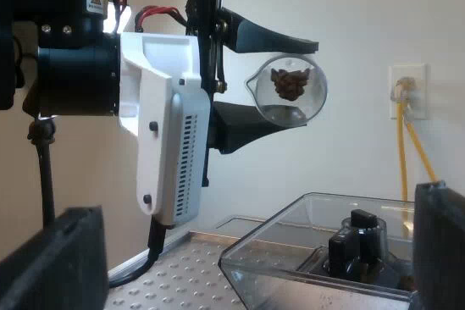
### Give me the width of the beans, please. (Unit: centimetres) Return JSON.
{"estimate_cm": 2.4}

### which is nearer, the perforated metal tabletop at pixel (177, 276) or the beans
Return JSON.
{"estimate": "beans"}

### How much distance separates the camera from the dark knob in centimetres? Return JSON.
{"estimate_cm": 37.1}

